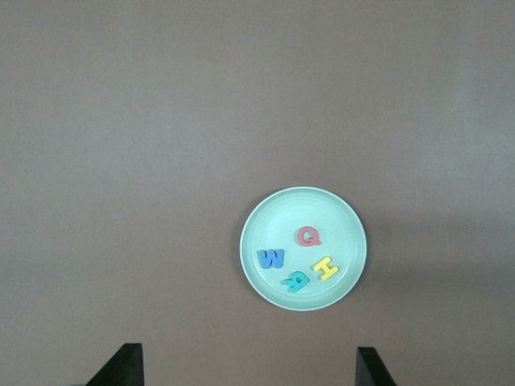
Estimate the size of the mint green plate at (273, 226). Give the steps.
Real size ~ 20.2 cm
Edge pixels: (240, 249), (366, 249)
Size in the image = 366 - 240 = 126 px
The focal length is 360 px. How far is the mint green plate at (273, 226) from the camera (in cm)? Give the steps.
Distance = focal length * real size / size in the image = 360 * 20.2 / 126 = 57.7 cm
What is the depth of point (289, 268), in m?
0.599
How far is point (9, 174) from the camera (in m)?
0.592
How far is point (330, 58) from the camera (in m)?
0.560
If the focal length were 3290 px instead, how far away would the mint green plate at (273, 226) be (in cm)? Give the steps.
Distance = focal length * real size / size in the image = 3290 * 20.2 / 126 = 527.4 cm
